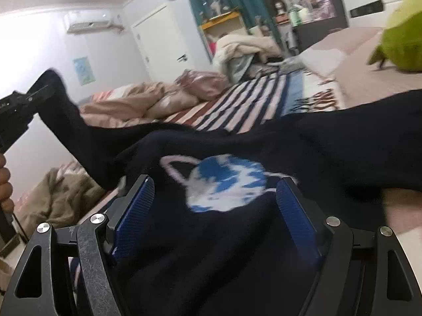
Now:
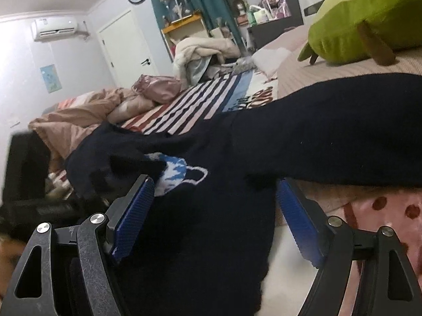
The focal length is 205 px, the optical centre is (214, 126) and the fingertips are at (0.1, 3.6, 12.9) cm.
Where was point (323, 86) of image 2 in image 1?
[418, 95]
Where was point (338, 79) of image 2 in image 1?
out of view
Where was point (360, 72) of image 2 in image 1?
out of view
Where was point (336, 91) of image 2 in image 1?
out of view
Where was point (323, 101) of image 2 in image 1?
[421, 110]
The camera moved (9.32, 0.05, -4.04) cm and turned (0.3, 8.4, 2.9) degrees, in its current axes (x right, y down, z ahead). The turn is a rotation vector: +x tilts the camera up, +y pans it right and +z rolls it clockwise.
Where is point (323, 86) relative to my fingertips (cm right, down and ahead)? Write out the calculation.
Same point in image 1: (418, 95)
Lens distortion: too large to triangulate
Depth: about 23.2 cm
Right of the camera: about 14.0 cm
Down from the camera: about -5.1 cm
From the fingertips = (right, down, depth) - fingertips = (14.0, -5.1, 23.2) - (0.1, 3.6, 12.9) = (13.9, -8.7, 10.3) cm
Is that point where the fingertips would close? no
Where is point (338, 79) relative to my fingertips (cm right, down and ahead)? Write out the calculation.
Same point in image 1: out of view, so can't triangulate
Depth: about 21.9 cm
Right of the camera: about 15.8 cm
Down from the camera: about -5.9 cm
From the fingertips = (right, down, depth) - fingertips = (15.8, -5.9, 21.9) - (0.1, 3.6, 12.9) = (15.7, -9.5, 9.0) cm
Is that point where the fingertips would close? no
